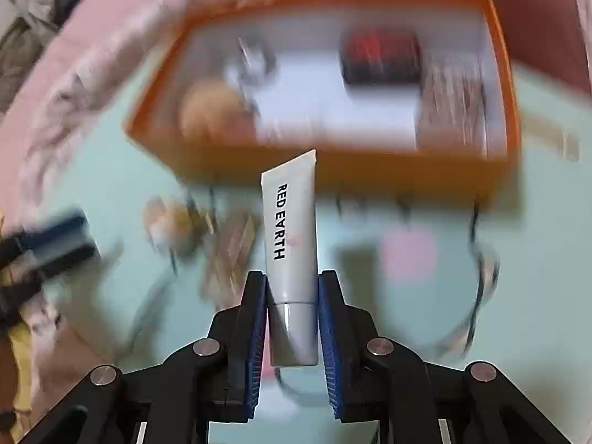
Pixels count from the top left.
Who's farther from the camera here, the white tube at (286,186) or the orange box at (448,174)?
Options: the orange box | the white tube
the orange box

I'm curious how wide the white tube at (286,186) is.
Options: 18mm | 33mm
18mm

